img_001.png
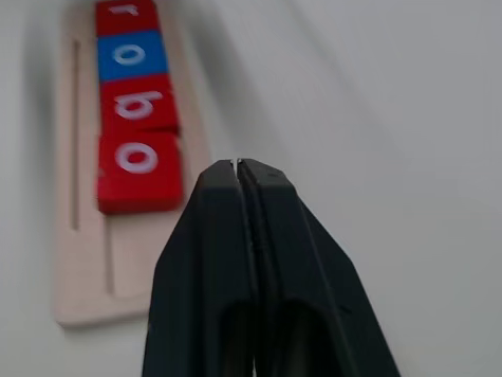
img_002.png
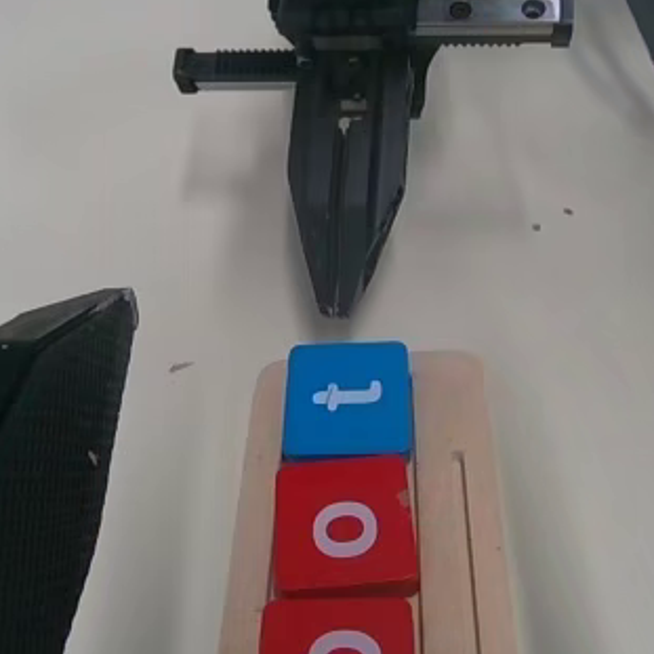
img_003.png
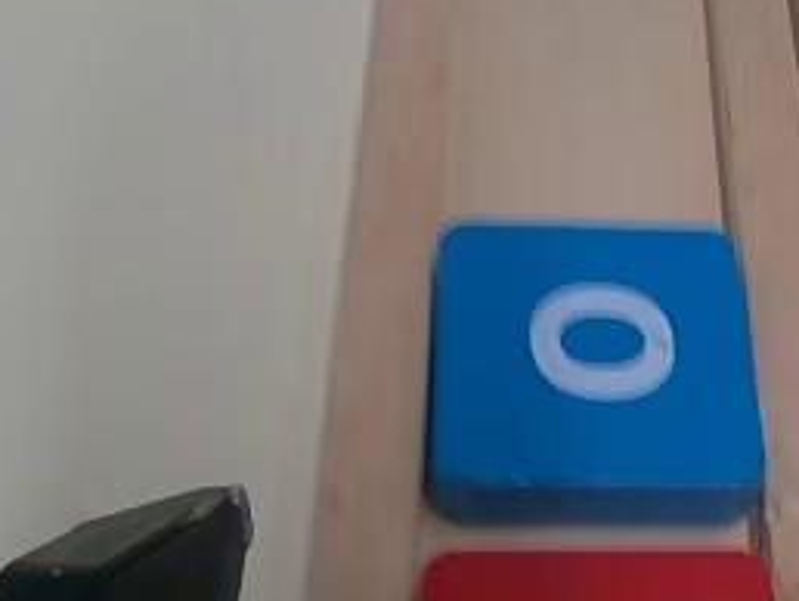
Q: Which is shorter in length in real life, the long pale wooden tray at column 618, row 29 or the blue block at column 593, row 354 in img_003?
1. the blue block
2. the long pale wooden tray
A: 1
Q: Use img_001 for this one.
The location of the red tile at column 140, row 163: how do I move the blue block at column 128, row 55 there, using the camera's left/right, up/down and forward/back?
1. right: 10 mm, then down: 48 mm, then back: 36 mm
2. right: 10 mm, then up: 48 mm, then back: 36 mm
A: 1
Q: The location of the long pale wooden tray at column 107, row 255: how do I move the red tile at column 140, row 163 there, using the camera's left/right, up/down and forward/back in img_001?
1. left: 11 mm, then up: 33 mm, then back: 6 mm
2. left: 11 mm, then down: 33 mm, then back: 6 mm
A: 2
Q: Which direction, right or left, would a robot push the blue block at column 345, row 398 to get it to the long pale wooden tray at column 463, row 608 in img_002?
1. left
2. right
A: 2
